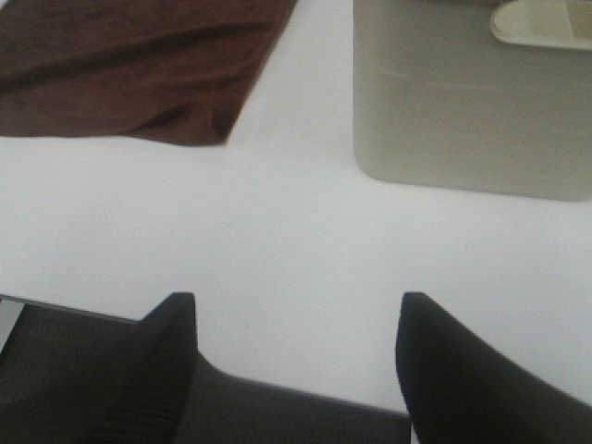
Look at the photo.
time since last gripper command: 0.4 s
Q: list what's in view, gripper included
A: brown cloth, beige-grey bin, white tabletop, two dark gripper fingers
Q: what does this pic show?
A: A gripper's view of a white table with a brown cloth and a beige-grey container on it.
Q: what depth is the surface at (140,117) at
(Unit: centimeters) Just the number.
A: 44.7
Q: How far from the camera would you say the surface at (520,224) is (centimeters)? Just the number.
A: 38.3
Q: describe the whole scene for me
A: A white tabletop fills most of the view, with a brown cloth at the upper left and a beige-grey plastic bin at the upper right. Two dark gripper fingers reach in from the bottom, with nothing held between them. Past the near edge of the table it's dark.
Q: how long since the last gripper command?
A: 0.4 s
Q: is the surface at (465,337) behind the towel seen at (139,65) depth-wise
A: No
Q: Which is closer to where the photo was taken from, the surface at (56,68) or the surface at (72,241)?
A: surface at (72,241)
